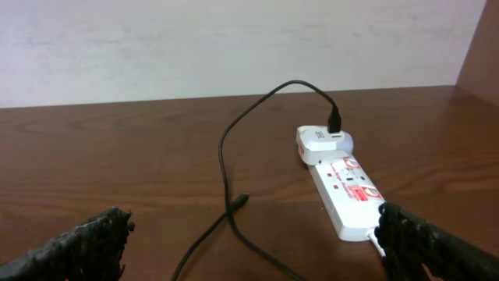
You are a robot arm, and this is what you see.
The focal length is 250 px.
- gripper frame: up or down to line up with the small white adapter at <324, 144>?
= down
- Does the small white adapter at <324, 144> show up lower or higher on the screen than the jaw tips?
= higher
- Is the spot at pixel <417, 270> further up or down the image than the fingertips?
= down
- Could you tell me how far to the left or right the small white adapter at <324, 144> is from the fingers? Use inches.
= right by 4.0
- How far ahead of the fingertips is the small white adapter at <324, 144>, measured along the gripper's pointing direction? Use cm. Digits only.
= 22.9
